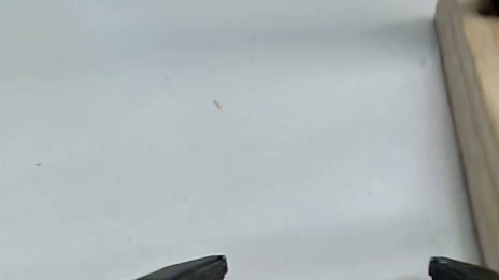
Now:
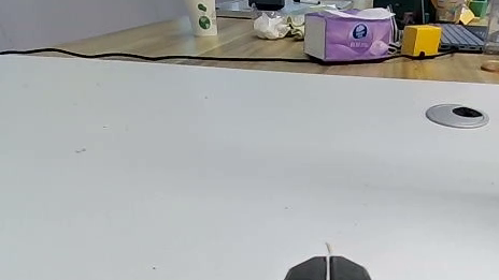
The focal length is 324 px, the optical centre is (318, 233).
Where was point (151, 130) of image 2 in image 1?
[17, 47]
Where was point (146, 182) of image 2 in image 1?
[26, 98]
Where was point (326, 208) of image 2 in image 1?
[222, 77]
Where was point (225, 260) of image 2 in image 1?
[126, 145]
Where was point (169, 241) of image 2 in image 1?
[65, 144]
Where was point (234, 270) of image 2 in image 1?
[138, 152]
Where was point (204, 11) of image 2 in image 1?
out of view
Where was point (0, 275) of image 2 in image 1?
out of view
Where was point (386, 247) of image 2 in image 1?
[285, 97]
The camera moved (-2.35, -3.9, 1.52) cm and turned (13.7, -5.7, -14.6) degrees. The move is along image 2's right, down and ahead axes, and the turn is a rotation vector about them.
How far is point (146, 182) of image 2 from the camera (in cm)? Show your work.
Same point in image 1: (26, 98)
Lens distortion: small
Without the rotation = (26, 98) rotated by (-13.7, 5.7, 14.6) degrees = (127, 134)
Disparity in y = 134 - 182 = -48 px
Pixels from centre = 134 - 233 = -99 px
Depth = (focal length * move down - pixels from centre * move ahead) / disparity = (324 * (-3.9) - (-99) * 1.52) / (-48) = (-1263.6 - (-150.48)) / (-48) = -1113.12 / (-48) = 23.2 cm
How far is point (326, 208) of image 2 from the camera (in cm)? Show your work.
Same point in image 1: (222, 77)
Lens distortion: small
Without the rotation = (222, 77) rotated by (-13.7, 5.7, 14.6) degrees = (291, 152)
Disparity in y = 152 - 208 = -56 px
Pixels from centre = 152 - 233 = -81 px
Depth = (focal length * move down - pixels from centre * move ahead) / disparity = (324 * (-3.9) - (-81) * 1.52) / (-56) = (-1263.6 - (-123.12)) / (-56) = -1140.48 / (-56) = 20.4 cm
